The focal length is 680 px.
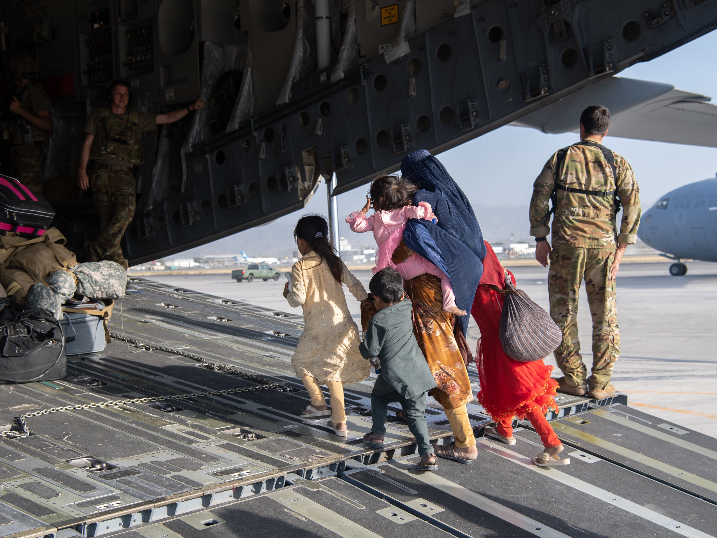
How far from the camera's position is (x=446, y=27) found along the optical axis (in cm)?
593

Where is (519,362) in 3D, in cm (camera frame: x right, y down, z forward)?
(80, 46, 338)

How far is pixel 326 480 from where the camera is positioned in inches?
117

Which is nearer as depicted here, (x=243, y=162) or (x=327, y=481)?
(x=327, y=481)

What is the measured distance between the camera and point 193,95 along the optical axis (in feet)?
24.4

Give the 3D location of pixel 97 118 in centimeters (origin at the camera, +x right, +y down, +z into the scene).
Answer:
(-262, -151, 676)

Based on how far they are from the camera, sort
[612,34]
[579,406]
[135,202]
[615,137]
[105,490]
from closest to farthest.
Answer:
[105,490]
[579,406]
[612,34]
[135,202]
[615,137]

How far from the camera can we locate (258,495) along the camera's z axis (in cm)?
279

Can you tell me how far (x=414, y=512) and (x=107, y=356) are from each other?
10.4 ft

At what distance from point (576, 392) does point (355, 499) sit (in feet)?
7.03

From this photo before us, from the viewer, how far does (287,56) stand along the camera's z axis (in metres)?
6.89

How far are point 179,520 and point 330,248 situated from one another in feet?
5.39

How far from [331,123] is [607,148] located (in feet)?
10.2

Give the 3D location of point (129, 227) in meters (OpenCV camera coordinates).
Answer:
(-2.77, -0.50, 8.13)

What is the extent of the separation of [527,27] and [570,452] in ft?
11.6

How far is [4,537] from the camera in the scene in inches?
86.0

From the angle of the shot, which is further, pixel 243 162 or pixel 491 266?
pixel 243 162

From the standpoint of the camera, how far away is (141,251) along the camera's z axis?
8.12 meters

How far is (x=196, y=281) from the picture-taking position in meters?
40.2

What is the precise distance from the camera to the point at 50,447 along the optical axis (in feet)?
10.2

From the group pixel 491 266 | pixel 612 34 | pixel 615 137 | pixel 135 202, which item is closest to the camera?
pixel 491 266

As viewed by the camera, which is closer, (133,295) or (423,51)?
(423,51)

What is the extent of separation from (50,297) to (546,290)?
1836cm
